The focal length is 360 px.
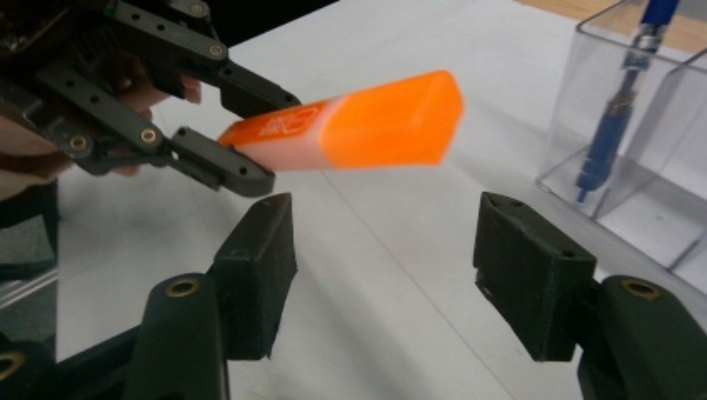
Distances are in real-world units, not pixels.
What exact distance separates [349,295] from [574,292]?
0.149 m

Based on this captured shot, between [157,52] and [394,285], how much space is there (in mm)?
163

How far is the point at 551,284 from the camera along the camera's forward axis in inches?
2.73

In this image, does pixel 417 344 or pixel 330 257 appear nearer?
pixel 417 344

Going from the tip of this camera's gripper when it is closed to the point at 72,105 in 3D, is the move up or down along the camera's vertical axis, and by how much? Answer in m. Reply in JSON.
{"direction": "up", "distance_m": 0.040}

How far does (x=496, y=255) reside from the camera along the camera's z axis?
0.088m

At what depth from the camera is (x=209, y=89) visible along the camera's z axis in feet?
1.290

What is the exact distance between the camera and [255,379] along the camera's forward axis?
0.612 feet

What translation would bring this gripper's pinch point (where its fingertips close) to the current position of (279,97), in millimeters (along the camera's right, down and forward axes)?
(-39, -49, 38)

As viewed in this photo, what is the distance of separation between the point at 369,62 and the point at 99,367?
0.358 metres

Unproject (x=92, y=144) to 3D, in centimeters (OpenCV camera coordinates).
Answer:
(-9.0, -1.9, 12.4)

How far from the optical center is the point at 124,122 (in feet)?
0.423

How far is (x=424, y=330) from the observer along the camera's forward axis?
0.186 m

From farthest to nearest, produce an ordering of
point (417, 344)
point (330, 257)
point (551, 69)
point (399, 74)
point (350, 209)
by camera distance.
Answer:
point (399, 74)
point (551, 69)
point (350, 209)
point (330, 257)
point (417, 344)

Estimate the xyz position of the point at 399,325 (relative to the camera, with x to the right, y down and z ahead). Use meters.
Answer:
(0.024, 0.067, 0.190)

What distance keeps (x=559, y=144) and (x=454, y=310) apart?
0.110 metres

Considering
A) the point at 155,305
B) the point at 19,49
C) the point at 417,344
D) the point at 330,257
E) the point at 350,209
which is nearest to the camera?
the point at 155,305

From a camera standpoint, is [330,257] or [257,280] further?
[330,257]

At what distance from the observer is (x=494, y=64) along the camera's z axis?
1.079 ft

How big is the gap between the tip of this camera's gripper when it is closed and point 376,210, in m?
0.131

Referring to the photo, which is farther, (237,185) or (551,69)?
(551,69)

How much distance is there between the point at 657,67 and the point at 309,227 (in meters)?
0.194

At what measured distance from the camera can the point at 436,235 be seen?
0.728 feet

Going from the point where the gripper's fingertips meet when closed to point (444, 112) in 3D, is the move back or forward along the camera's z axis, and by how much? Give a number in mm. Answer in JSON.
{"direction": "back", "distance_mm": 19}

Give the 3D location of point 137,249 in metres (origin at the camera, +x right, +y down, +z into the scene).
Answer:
(-0.155, 0.036, 0.260)

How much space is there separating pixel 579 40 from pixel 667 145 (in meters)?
0.058

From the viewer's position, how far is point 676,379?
47 mm
